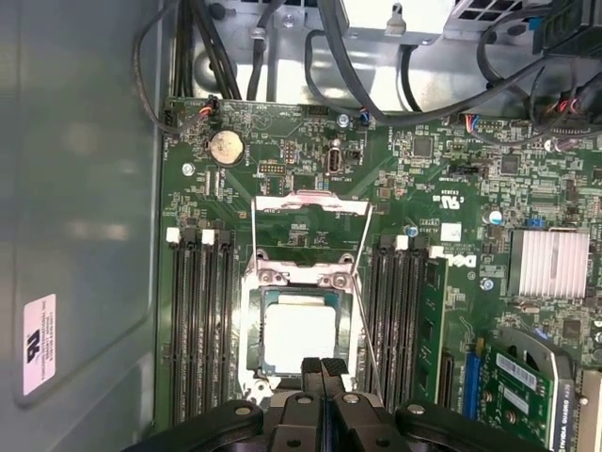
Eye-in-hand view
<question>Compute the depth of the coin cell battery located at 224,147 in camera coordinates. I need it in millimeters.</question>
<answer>228mm</answer>
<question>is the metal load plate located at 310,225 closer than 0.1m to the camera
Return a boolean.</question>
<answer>False</answer>
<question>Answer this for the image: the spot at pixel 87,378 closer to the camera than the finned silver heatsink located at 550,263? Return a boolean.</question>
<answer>True</answer>
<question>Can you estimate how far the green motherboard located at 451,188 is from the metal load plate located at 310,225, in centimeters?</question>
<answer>9cm</answer>
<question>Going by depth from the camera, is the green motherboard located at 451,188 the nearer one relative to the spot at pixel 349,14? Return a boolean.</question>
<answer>False</answer>
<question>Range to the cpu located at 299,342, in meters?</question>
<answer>0.23m</answer>
